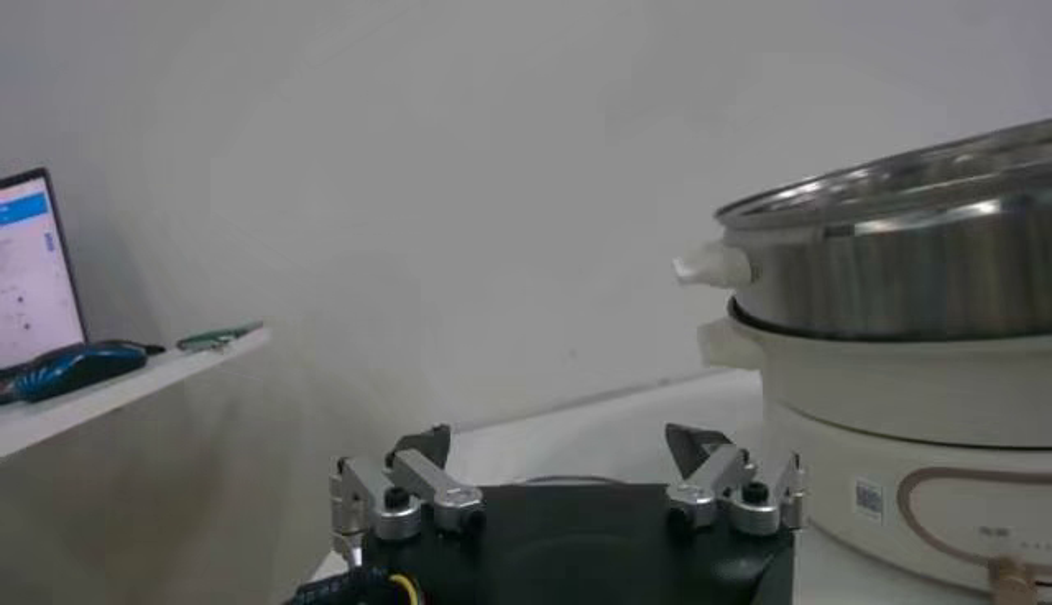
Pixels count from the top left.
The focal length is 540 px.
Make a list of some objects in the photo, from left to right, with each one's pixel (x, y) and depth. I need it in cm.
1. laptop: [40, 313]; 67.4 cm
2. blue computer mouse: [68, 369]; 49.4 cm
3. white electric steamer pot: [893, 314]; 26.3 cm

